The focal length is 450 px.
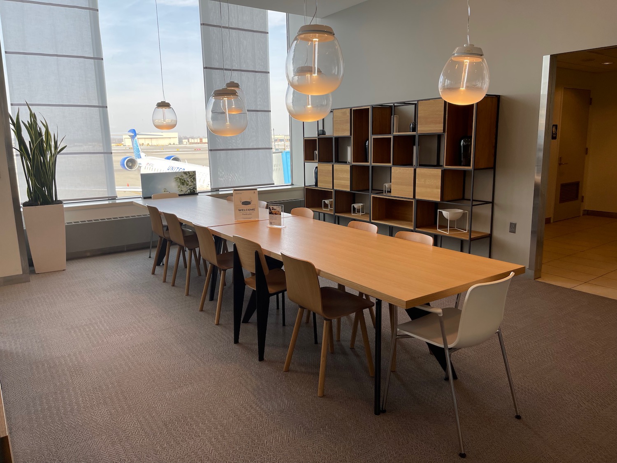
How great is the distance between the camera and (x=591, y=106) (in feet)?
25.6

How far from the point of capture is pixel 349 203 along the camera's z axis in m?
6.85

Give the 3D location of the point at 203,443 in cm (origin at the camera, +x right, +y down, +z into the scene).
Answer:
(-52, 104, 223)

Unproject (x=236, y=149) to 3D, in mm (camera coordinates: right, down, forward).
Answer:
(-1158, -1320, 7273)

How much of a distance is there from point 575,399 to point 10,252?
17.1ft

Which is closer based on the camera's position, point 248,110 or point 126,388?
point 126,388

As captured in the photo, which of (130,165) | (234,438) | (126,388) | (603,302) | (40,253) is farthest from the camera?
(130,165)

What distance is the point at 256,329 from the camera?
11.7 feet

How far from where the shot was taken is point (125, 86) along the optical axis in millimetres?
6309

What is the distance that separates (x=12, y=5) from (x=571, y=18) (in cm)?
611

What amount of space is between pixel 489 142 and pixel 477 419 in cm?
327

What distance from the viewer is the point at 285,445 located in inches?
86.2

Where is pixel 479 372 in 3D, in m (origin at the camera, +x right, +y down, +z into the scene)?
(1.07, 0.88, 2.85)

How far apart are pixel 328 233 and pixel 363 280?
4.26 ft

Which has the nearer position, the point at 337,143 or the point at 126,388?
the point at 126,388

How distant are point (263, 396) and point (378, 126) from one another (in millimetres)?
4189

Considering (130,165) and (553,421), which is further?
(130,165)

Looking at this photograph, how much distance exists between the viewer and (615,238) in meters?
6.44

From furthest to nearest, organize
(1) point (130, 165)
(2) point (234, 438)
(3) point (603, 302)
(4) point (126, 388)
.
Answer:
(1) point (130, 165) → (3) point (603, 302) → (4) point (126, 388) → (2) point (234, 438)

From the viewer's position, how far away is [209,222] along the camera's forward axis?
414cm

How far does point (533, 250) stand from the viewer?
465cm

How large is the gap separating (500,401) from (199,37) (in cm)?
635

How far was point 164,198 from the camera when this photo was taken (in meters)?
5.92
